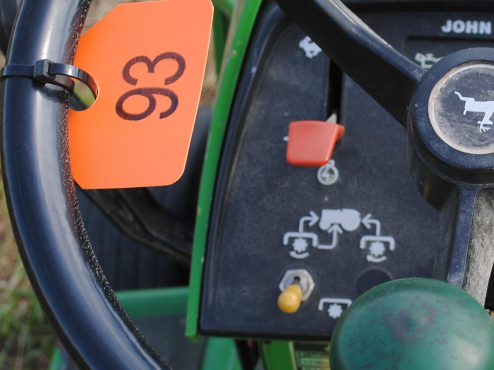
Along the viewing direction, how far away is the black zip tie?
A) 35.6 centimeters B) 12.1 centimeters C) 20.8 centimeters D) 61.2 centimeters
D
The orange auction tag less wide than 9.9 centimeters?
A) Yes B) No
A
What's the depth of the steering wheel center cap in this frame?
A) 120.6 centimeters B) 57.9 centimeters
B
